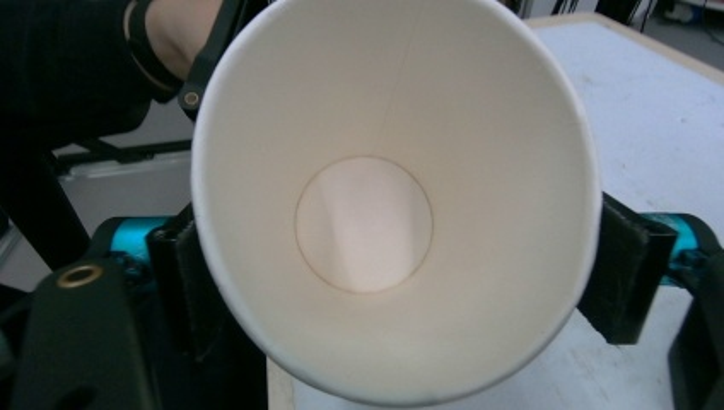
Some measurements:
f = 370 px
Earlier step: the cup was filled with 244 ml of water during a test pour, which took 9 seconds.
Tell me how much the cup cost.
I can't tell the cup's price from the photo.
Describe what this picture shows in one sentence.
A black gripper with blue parts holds an empty white cup, seen from above its open top, with a white table and a person's wrist in the background.
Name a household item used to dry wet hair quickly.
A hair dryer is used to dry wet hair quickly.
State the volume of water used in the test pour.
The test pour used 244 ml of water.
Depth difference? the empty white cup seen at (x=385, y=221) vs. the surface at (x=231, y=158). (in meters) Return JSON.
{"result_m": 0.034}
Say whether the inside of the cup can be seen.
Yes, it can be seen.
